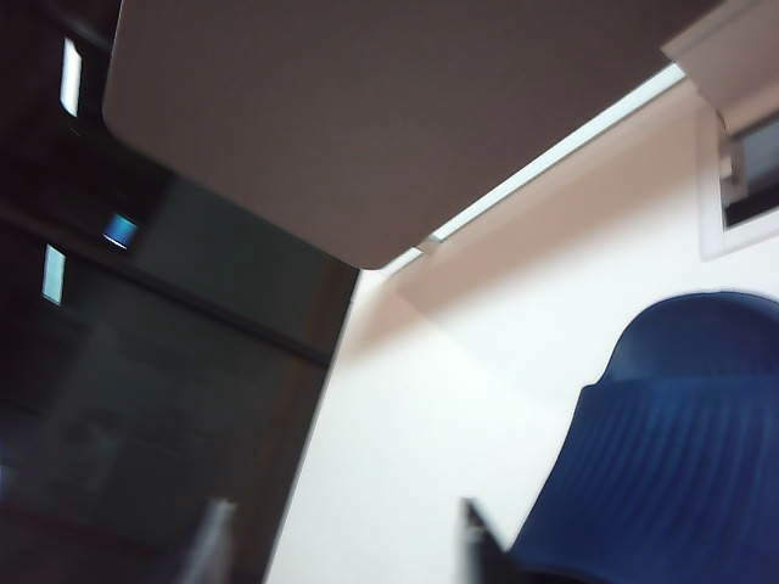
### Sideways distance, fingertips to the close ridged strap @ x=662, y=462?
Options: 9.3 centimeters right | 9.3 centimeters left
9.3 centimeters right

### From the tips of the fingers, how far forward along the approach axis is the close ridged strap @ x=662, y=462?
Options: 6.3 centimeters | 2.9 centimeters
6.3 centimeters

